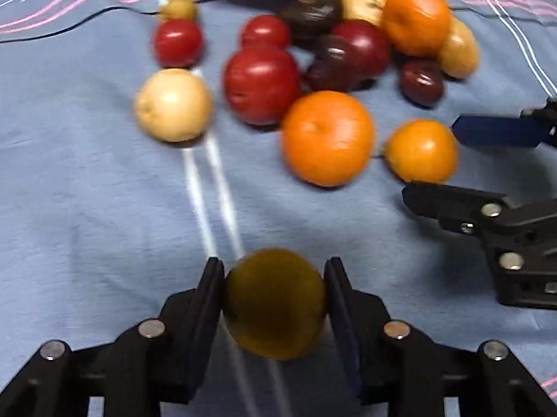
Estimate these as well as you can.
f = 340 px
Query: Which side border of the image, left or right, has less space between it and the blue cloth seen at (11,181)?
Result: Left.
Query: If the goal is to get the yellow-green fruit seen at (179,7) nearer the photo's vertical midline, should I tap its right or left side?
Result: Left.
Query: If each object's y is its pixel distance from the top edge of the image, which is nearer zero, the yellow-green fruit seen at (179,7) or the yellowish fruit seen at (274,305)?
Result: The yellow-green fruit.
Query: Tapping the yellowish fruit seen at (274,305) on its right side as the camera sees it: will that move the yellowish fruit seen at (274,305) away from the yellow-green fruit seen at (179,7)?
Result: No.
Query: If a depth cutoff kept only the closer of the yellowish fruit seen at (274,305) and the yellow-green fruit seen at (179,7), would the yellowish fruit seen at (274,305) be cut out?
Result: No.
Query: If a flash went off at the camera, which object would its light reach last, the yellow-green fruit seen at (179,7) or the yellowish fruit seen at (274,305)?
Result: The yellow-green fruit.
